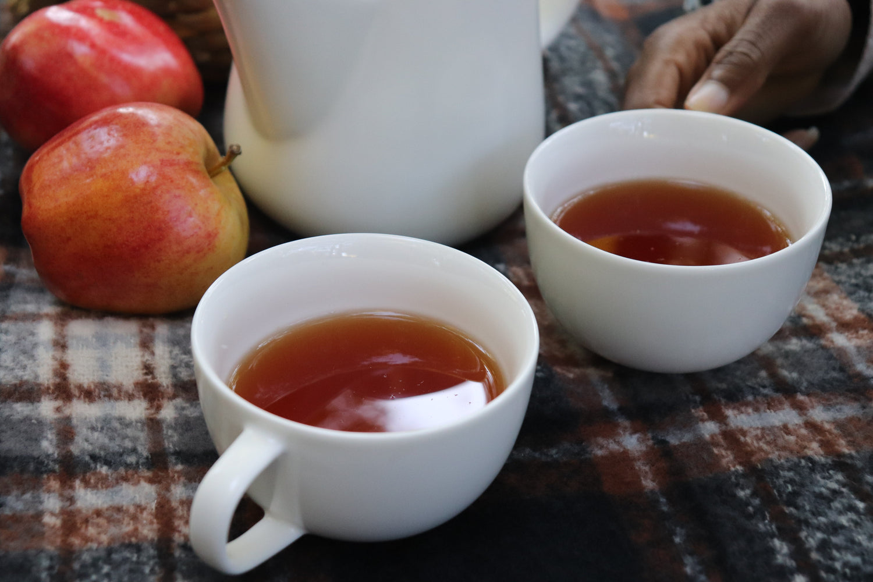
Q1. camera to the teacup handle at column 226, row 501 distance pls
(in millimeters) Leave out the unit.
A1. 308

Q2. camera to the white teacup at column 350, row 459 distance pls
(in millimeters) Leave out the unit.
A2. 315

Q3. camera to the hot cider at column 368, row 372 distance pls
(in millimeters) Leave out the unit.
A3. 376

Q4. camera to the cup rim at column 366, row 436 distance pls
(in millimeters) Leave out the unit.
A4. 312

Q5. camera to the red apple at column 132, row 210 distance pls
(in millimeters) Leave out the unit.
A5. 429

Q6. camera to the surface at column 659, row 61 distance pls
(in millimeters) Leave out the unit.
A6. 553

